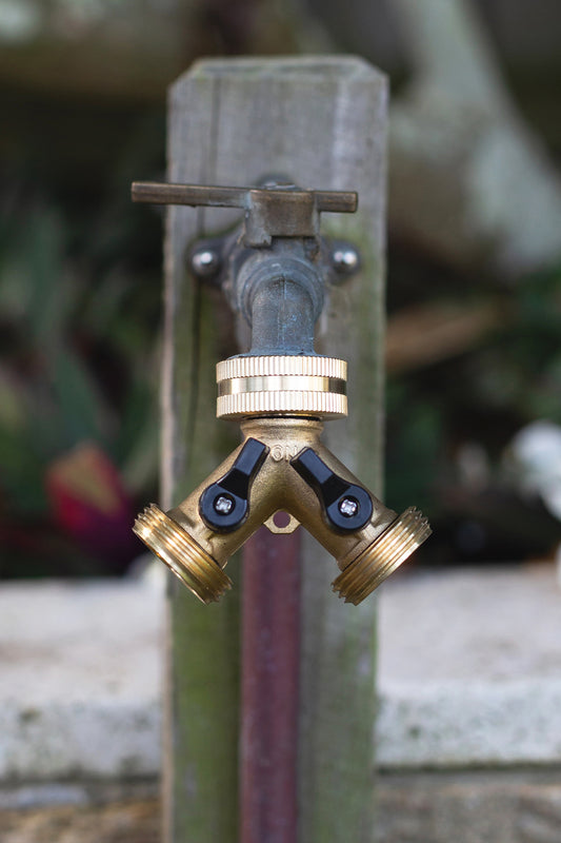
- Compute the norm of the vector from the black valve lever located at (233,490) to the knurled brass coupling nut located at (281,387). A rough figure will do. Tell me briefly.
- My estimate is 3 centimeters.
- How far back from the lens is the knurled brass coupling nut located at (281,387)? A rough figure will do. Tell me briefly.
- Approximately 33 centimeters.
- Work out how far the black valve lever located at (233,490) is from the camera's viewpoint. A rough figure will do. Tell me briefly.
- About 33 centimeters from the camera.
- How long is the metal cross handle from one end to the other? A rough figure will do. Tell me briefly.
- Maybe 6 centimeters.
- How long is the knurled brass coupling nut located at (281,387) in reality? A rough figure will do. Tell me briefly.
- Best guess, 3 centimeters.
